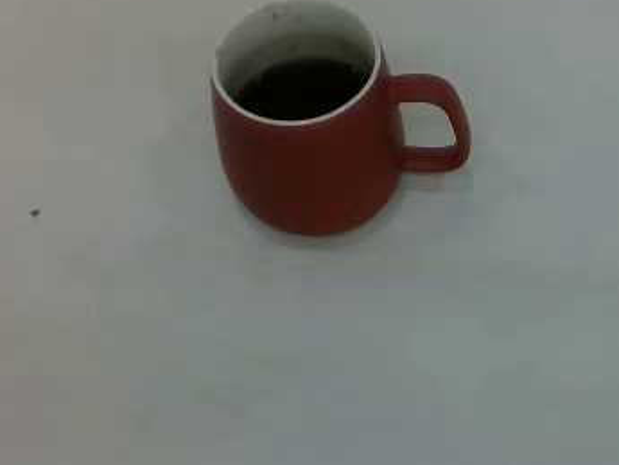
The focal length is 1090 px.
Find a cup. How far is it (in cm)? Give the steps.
Pixel: (313, 167)
Endpoints: (265, 6), (383, 208)
Size in the image = sqrt((383 - 265)**2 + (208 - 6)**2) = 234 px
Real size ~ 11.4 cm
Depth = focal length * real size / size in the image = 1090 * 11.4 / 234 = 53.1 cm
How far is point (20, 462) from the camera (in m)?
0.514
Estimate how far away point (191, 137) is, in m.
0.604
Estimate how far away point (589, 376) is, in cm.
53.6
